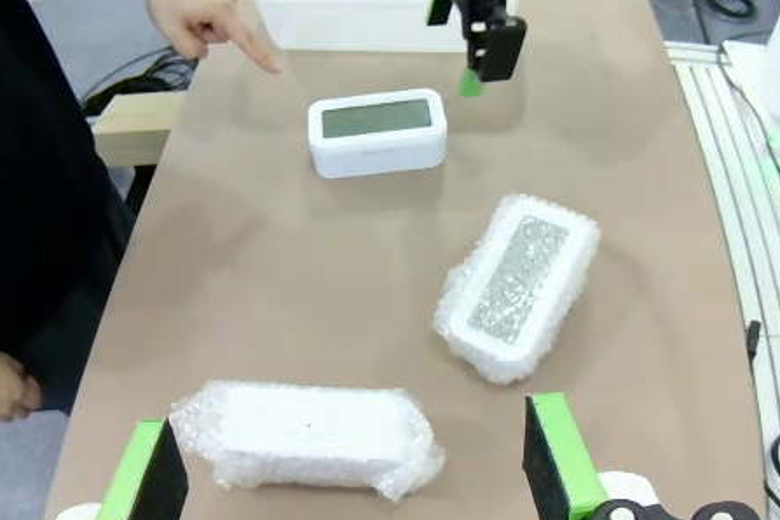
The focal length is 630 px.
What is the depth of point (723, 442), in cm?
44.0
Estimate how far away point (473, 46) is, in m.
0.486
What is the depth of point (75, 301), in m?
0.749
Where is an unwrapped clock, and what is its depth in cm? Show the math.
Location: (377, 133)
Opposite edges: (308, 142), (448, 126)
Apparent size = sqrt((448 - 308)^2 + (142 - 126)^2) = 141 px
True size: about 13.7 cm
Distance = focal length * true size / apparent size = 630 * 13.7 / 141 = 61.2 cm
